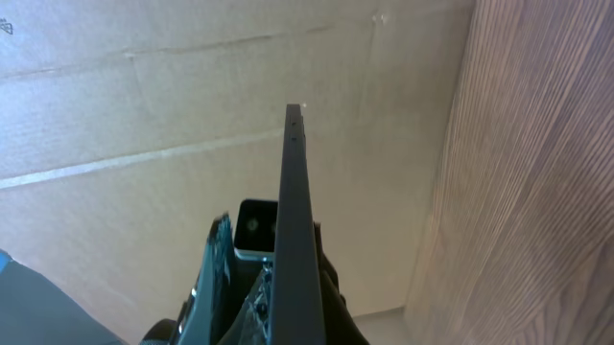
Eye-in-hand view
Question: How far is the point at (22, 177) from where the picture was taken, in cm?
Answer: 44.2 centimeters.

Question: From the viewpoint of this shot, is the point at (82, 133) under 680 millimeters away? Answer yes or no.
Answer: Yes.

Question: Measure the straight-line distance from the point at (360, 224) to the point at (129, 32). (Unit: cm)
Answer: 49.2 centimeters.

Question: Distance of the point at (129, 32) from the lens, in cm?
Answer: 34.6 centimeters.

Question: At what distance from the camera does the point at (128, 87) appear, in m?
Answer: 0.385 meters.

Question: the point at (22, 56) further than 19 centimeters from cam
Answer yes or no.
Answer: Yes.

